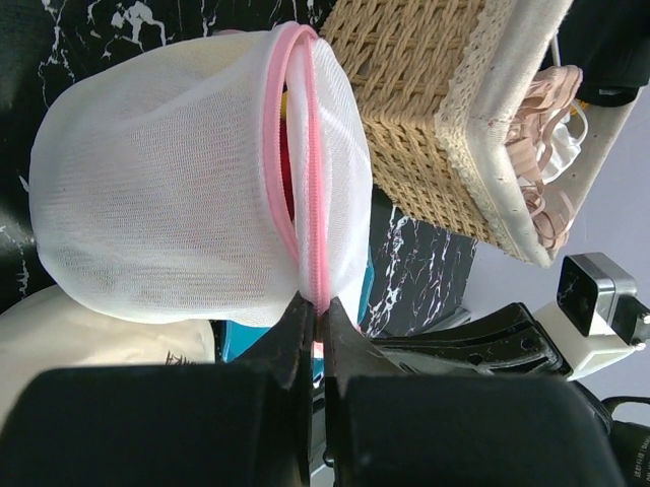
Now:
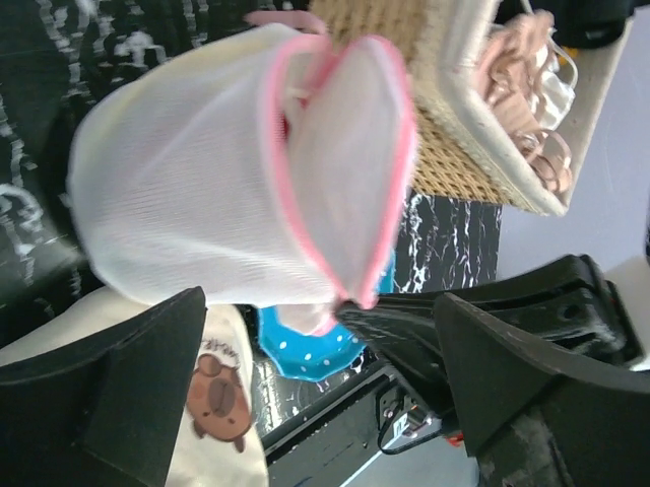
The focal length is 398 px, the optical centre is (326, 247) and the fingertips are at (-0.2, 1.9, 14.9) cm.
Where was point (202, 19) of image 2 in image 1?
[212, 1]
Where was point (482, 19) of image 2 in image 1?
[529, 75]
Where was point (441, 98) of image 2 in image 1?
[465, 145]
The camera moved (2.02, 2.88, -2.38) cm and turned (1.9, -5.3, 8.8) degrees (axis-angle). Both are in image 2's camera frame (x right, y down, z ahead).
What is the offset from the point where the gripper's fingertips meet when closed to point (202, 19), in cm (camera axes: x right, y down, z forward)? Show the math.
Same point in image 1: (212, 1)
Lens distortion: small
Corrected for the turn = (212, 1) rotated by (-1.9, 5.3, -8.8) degrees = (219, 41)
Shift in y = 41 - 19 = 22 px
Pixels from centre = 41 - 247 = -206 px
Depth = (focal length * move down - pixels from centre * move ahead) / shift = (398 * 2.88 - (-206) * (-2.38)) / 22 = (1146.24 - 490.28) / 22 = 655.96 / 22 = 29.8 cm
Right of the camera ~ -9.4 cm
Down from the camera ~ -17.3 cm
Offset = (right, down, depth) - fingertips = (-9.4, -17.3, 29.8) - (-0.2, 1.9, 14.9) = (-9.2, -19.2, 14.9) cm
Between the fingers? no
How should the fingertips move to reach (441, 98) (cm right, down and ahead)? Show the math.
Same point in image 1: (465, 145)
Lens distortion: small
Corrected for the turn = (465, 145) rotated by (-1.9, 5.3, -8.8) degrees = (489, 132)
Shift in x = 489 - 441 = 48 px
Pixels from centre = 489 - 326 = 163 px
Depth = (focal length * move right - pixels from centre * move ahead) / shift = (398 * 2.02 - 163 * (-2.38)) / 48 = (803.96 - (-387.94)) / 48 = 1191.9 / 48 = 24.8 cm
Right of the camera = (x - centre x) * depth / focal length = (441 - 326) * 24.8 / 398 = 7.2 cm
Down from the camera = (y - centre y) * depth / focal length = (98 - 247) * 24.8 / 398 = -9.3 cm
Offset = (right, down, depth) - fingertips = (7.2, -9.3, 24.8) - (-0.2, 1.9, 14.9) = (7.4, -11.2, 9.9) cm
Between the fingers? no
